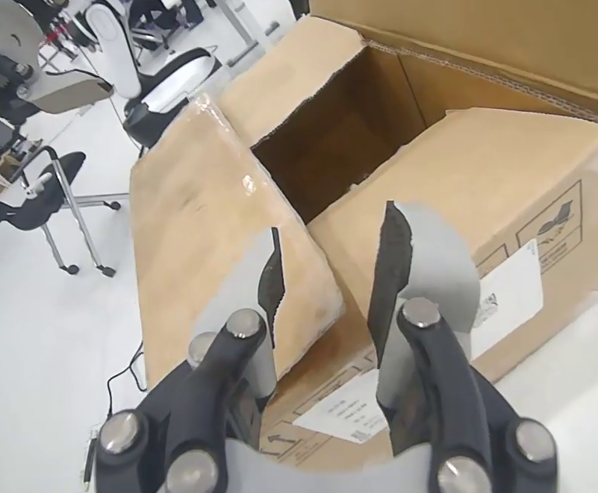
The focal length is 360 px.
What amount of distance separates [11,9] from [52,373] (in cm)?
203.3

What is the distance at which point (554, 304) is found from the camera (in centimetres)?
19.5

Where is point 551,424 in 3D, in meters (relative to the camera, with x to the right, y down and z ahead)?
(0.155, 0.112, 0.205)

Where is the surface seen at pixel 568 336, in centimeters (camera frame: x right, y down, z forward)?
(17.9, 6.2, 22.1)

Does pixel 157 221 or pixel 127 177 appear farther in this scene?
pixel 127 177

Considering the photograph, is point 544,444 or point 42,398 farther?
point 42,398

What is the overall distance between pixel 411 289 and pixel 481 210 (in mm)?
88

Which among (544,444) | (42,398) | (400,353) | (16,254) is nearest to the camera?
(544,444)

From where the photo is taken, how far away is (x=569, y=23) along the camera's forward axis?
12.9 centimetres

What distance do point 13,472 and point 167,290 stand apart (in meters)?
2.08

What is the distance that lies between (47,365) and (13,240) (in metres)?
1.98

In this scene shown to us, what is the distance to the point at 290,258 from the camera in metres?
0.17

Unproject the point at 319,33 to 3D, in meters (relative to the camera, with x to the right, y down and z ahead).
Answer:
(0.014, -0.179, 0.297)

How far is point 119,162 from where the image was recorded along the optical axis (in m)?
2.72

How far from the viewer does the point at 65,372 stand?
5.776 feet

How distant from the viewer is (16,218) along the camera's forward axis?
1824 millimetres

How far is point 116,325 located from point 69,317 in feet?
1.62

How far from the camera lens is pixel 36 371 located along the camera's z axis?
76.04 inches

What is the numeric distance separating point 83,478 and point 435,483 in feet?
5.17

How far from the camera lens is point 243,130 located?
28.7cm

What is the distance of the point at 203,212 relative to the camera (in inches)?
9.60

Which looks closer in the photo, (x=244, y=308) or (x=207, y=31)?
(x=244, y=308)

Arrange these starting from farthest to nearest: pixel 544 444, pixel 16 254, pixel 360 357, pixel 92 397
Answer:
pixel 16 254, pixel 92 397, pixel 360 357, pixel 544 444
